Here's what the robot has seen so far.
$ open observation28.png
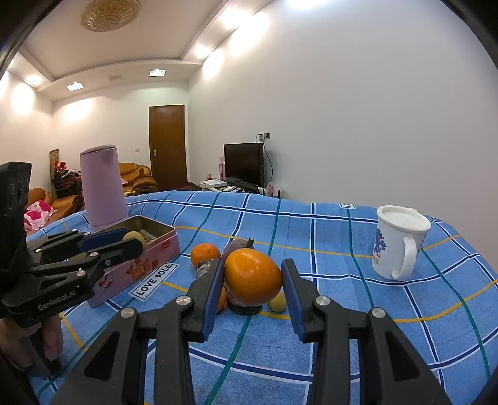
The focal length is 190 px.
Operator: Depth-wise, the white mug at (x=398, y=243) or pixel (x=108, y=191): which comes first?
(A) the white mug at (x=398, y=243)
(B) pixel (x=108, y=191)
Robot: A
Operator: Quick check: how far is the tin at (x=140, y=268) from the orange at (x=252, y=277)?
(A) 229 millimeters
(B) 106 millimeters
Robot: A
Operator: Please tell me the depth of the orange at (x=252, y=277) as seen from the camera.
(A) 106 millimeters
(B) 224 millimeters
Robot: A
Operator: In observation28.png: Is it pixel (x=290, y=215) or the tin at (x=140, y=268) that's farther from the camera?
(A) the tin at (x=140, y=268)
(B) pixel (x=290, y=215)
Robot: B
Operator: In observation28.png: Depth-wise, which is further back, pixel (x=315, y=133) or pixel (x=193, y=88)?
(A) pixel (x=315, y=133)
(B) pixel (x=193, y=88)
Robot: B
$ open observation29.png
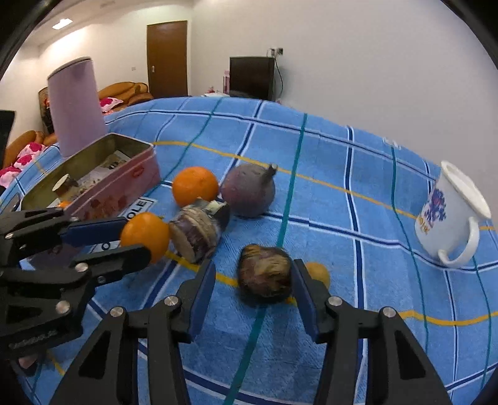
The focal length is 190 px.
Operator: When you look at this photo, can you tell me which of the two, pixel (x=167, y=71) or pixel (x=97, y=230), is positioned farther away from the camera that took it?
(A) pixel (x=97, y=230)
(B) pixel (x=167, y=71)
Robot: B
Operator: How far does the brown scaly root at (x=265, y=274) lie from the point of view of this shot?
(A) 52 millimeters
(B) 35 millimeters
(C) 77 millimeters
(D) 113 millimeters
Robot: D
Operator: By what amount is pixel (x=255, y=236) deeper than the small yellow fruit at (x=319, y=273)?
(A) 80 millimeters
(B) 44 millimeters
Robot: B
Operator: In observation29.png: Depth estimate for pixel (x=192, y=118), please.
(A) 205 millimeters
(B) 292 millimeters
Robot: B
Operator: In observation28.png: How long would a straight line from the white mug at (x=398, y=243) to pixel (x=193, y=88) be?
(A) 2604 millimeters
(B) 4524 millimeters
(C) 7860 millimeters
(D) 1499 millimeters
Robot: B
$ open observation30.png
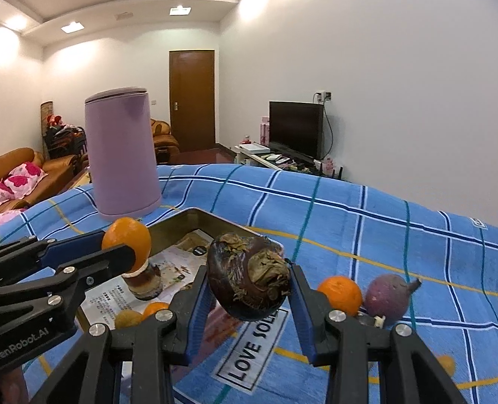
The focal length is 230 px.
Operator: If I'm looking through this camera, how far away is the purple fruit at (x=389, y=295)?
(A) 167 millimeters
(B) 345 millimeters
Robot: A
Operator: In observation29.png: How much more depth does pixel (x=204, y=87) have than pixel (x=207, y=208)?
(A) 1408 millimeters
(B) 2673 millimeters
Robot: B
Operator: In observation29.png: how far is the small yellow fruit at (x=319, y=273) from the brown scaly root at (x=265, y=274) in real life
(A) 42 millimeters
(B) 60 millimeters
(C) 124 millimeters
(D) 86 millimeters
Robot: A
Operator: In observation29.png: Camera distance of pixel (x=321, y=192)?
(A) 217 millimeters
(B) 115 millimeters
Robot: A
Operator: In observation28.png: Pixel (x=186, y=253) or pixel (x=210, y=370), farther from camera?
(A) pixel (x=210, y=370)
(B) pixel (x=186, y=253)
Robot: B
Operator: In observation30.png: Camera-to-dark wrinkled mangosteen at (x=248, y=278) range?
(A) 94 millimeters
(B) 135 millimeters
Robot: A
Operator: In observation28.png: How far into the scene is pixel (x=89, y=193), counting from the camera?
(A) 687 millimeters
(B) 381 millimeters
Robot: B
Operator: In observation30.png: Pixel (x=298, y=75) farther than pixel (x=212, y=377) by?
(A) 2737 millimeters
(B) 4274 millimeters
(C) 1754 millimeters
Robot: C
